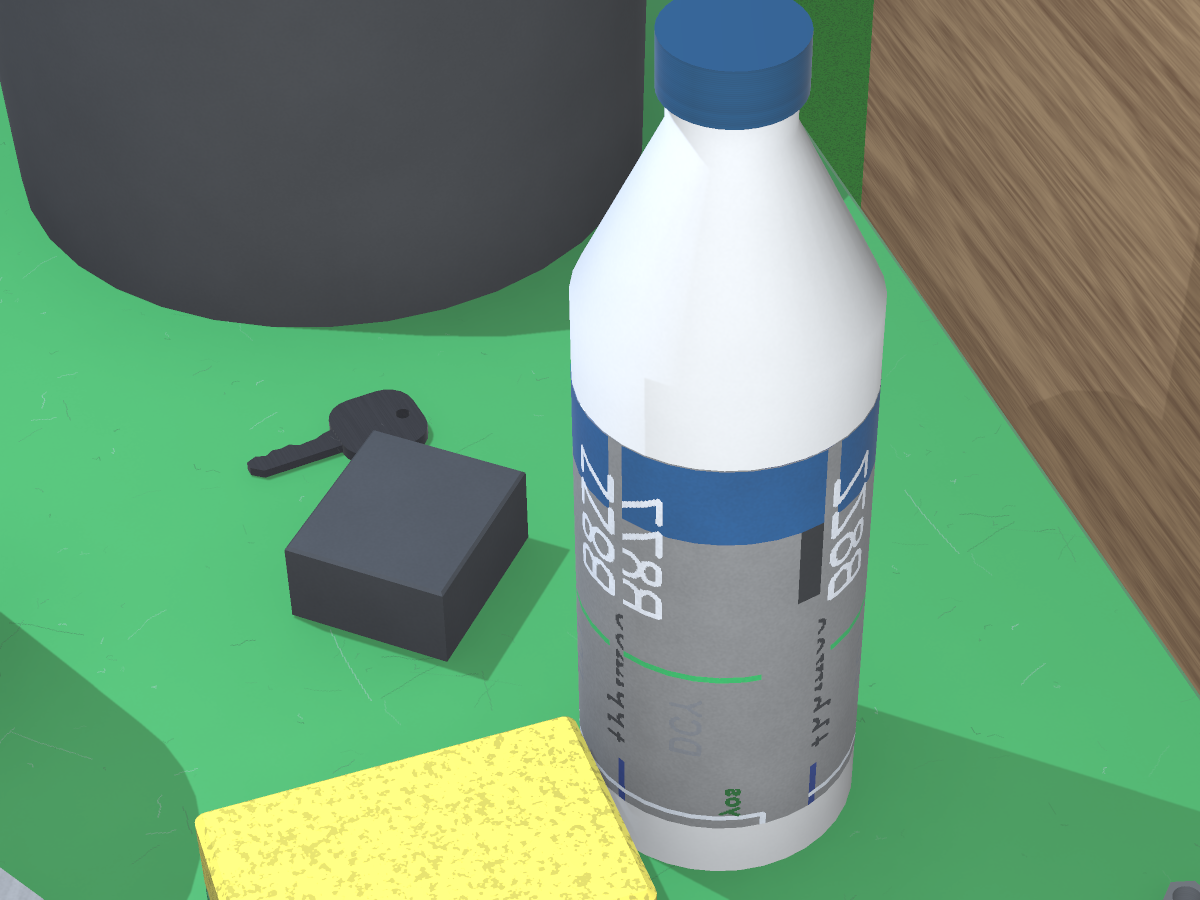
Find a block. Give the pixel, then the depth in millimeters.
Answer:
(408, 544), 671 millimeters

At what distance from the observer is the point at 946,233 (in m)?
1.328

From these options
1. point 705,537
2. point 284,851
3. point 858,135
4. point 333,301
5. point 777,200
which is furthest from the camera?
point 858,135

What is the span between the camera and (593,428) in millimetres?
554

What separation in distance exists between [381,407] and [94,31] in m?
0.127

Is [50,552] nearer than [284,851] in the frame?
No

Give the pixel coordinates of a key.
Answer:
[350, 431]

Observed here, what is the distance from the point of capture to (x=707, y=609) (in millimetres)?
567

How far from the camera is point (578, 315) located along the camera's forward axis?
0.544 meters

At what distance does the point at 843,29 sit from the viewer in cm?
258.4

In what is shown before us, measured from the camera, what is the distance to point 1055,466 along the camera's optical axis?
4.145ft

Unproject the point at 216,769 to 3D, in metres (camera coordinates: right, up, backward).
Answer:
(-0.092, -0.077, -0.648)

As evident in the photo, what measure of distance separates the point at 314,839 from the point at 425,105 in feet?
0.742

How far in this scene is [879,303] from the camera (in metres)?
0.544

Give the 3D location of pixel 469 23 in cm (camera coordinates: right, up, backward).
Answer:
(-3.5, 11.4, -72.1)

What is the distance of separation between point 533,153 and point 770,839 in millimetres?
233

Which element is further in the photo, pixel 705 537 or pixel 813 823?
pixel 813 823

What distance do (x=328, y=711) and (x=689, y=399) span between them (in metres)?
0.173

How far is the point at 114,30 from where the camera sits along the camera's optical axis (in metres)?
0.718
